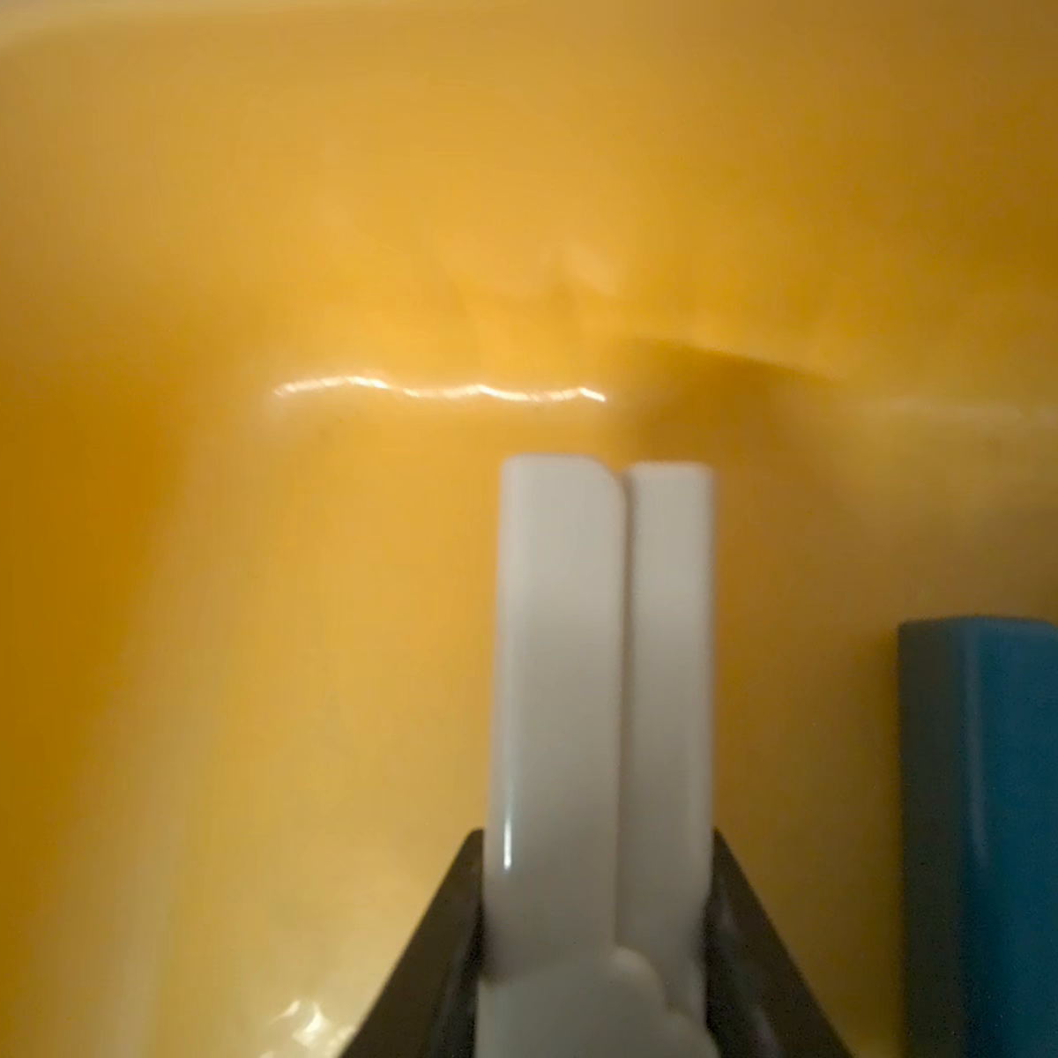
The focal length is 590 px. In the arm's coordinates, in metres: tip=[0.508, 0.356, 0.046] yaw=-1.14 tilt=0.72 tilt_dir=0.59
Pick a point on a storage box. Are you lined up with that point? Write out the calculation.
Storage box: pixel (126, 458)
Going straight down, the gripper lands at: (599, 864)
Offset right in the picture: about -0.088 m
Offset up in the picture: about 0.063 m
Picture right, in the arm's axes = (cos(yaw), sin(yaw)) = (cos(-1.14), sin(-1.14)) = (0.418, -0.909)
Picture up, in the arm's axes = (-sin(yaw), cos(yaw)) = (0.909, 0.418)
Move = offset right * picture right + offset up * picture up = -0.088 * (0.418, -0.909) + 0.063 * (0.909, 0.418) = (0.020, 0.106) m
New position = tip + move = (0.508, 0.356) + (0.020, 0.106) = (0.528, 0.462) m
Length of the move = sqrt(0.020^2 + 0.106^2) = 0.108 m
Lined up (within 0.02 m)? 0.108 >= 0.02, so no
